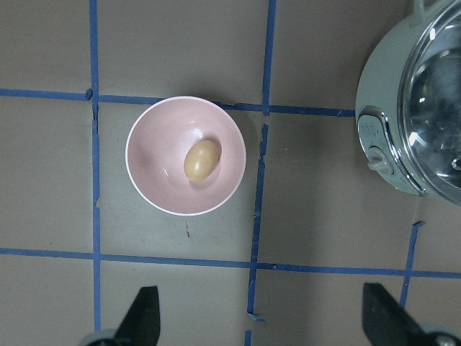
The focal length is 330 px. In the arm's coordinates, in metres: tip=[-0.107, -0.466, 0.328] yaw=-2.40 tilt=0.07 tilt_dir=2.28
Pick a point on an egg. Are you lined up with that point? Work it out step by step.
Egg: at (200, 161)
Spot straight below the gripper: (242, 183)
Offset right in the picture ≈ -0.057 m
Offset up in the picture ≈ 0.022 m
Picture right, in the arm's axes = (cos(yaw), sin(yaw)) = (cos(-2.40), sin(-2.40)) = (-0.737, -0.675)
Picture up, in the arm's axes = (-sin(yaw), cos(yaw)) = (0.675, -0.737)
Move = offset right · picture right + offset up · picture up = -0.057 · (-0.737, -0.675) + 0.022 · (0.675, -0.737) = (0.057, 0.022) m
New position = tip + move = (-0.107, -0.466) + (0.057, 0.022) = (-0.050, -0.444) m
Length of the move = √(0.057² + 0.022²) = 0.061 m
Lined up (within 0.02 m)? 0.061 ≥ 0.02, so no
